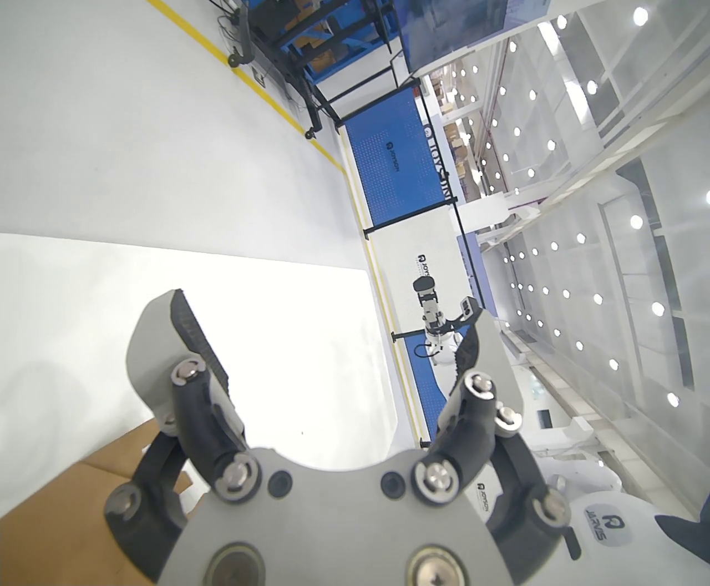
Q: Which one's further back, the spot at pixel 335,141 or the carton at pixel 84,489?
A: The spot at pixel 335,141 is further away.
Q: From the camera's point of view, is the spot at pixel 530,258 or the spot at pixel 614,167 farther away?
A: The spot at pixel 530,258 is the more distant one.
Q: Tell me the distance from the viewpoint to the spot at pixel 424,224. In m, please.
A: The camera is 3.20 metres from the spot at pixel 424,224.
